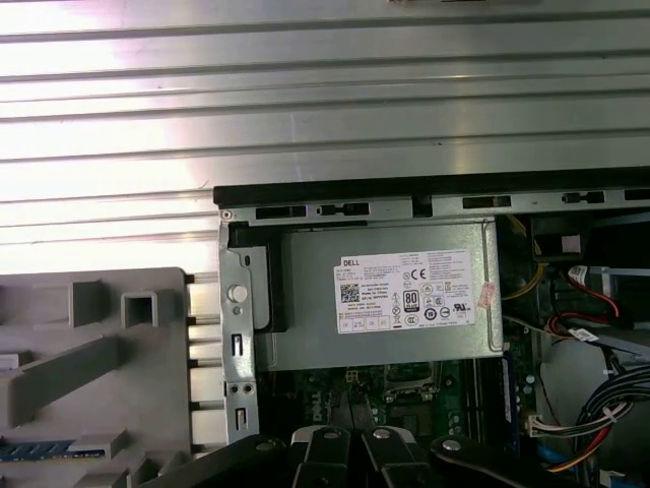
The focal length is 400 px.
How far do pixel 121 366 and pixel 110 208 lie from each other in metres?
0.148

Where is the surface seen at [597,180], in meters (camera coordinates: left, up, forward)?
(-0.151, 0.038, 0.219)

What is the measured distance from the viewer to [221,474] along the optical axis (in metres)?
0.089

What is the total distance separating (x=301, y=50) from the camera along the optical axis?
0.389 meters

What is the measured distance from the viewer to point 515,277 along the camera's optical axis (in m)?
0.381

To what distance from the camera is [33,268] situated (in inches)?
14.83

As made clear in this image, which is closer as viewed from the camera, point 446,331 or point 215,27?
point 446,331

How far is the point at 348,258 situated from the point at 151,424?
0.900 ft

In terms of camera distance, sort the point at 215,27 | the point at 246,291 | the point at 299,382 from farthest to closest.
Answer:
the point at 215,27 > the point at 299,382 > the point at 246,291

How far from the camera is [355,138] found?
1.275ft

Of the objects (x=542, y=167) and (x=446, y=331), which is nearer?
(x=446, y=331)

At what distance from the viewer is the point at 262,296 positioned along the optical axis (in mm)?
212

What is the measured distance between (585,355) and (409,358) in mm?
257

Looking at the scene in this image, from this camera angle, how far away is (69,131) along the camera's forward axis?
38.3cm

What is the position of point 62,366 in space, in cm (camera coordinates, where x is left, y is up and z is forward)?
(18.8, -8.4, 28.6)

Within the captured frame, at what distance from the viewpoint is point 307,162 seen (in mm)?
387

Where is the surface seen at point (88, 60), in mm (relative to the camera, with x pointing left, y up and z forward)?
(227, 183, 385)

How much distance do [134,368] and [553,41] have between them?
513 mm

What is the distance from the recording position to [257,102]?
15.25 inches

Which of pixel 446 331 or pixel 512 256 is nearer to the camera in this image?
pixel 446 331

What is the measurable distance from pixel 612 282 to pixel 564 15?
0.271 metres

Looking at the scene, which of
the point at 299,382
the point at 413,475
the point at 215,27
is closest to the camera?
the point at 413,475

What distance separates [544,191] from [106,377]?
15.22 inches
